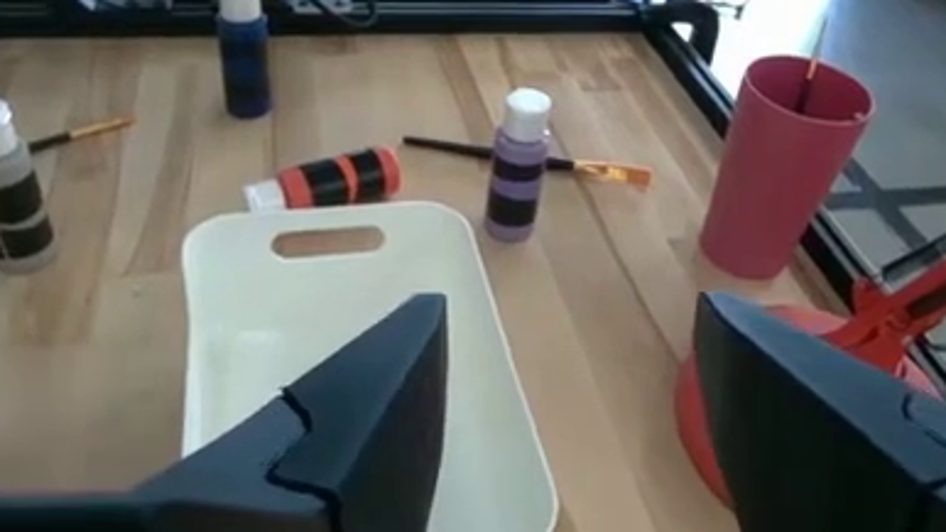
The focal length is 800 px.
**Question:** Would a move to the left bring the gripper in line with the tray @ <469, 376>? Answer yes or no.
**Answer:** yes

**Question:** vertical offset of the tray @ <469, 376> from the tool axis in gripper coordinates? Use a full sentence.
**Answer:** The up/down move of the end effector in its own frame that lines it up with the tray @ <469, 376> is 16.5 centimetres down.

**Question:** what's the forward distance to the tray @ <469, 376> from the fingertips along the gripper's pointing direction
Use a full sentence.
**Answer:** Along the tool axis, the tray @ <469, 376> sits beyond the tool tip by 24.1 centimetres.

